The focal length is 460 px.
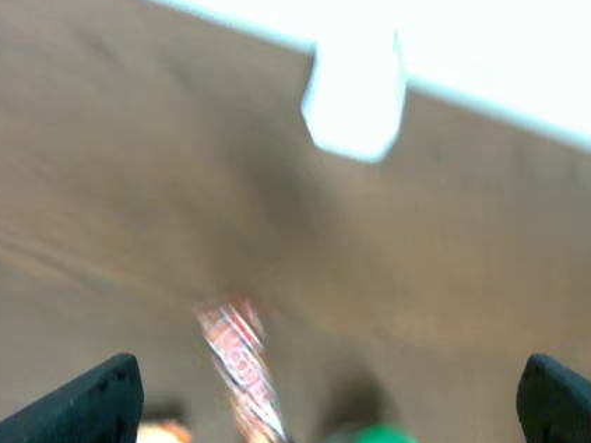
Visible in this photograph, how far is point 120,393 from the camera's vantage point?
3.54 inches

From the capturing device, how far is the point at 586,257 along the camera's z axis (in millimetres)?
529

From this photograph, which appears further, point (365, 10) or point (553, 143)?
point (553, 143)

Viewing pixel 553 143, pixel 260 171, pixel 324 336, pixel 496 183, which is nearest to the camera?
pixel 324 336

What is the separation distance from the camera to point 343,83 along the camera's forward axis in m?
0.446

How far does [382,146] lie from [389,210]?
0.079m

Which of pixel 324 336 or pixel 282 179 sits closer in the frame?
pixel 324 336

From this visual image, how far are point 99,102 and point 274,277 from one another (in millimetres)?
232

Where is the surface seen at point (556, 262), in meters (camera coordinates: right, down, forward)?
(0.309, 0.048, 0.514)

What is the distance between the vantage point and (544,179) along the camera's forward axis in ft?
1.850

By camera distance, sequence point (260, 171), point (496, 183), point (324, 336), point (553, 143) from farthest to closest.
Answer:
point (553, 143), point (496, 183), point (260, 171), point (324, 336)

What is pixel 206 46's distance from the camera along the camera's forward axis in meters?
0.495

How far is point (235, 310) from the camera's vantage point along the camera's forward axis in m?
0.394

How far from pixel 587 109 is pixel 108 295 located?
0.644 meters

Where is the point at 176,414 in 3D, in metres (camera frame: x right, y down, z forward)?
(-0.089, 0.146, 0.351)

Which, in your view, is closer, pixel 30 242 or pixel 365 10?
pixel 30 242

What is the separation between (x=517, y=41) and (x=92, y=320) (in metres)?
0.541

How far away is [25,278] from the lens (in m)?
0.361

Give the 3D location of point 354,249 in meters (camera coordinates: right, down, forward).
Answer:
(0.059, 0.027, 0.446)

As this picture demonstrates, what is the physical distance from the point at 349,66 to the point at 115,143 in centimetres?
23.7

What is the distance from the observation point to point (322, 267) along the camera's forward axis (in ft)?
1.407

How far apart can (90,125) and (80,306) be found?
16.7cm

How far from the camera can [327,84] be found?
444mm
